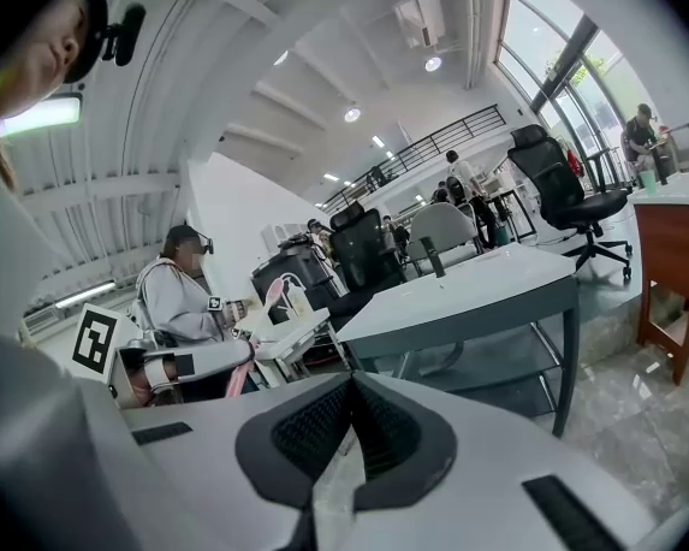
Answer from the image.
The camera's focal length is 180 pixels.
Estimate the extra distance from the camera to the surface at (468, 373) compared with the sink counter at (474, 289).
0.12m

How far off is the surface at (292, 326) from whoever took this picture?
1.16m

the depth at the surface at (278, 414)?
0.06m

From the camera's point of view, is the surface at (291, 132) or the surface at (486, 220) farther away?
the surface at (291, 132)

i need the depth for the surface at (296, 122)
4.79m

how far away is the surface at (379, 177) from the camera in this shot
5.83m

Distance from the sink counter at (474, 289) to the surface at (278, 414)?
0.54m

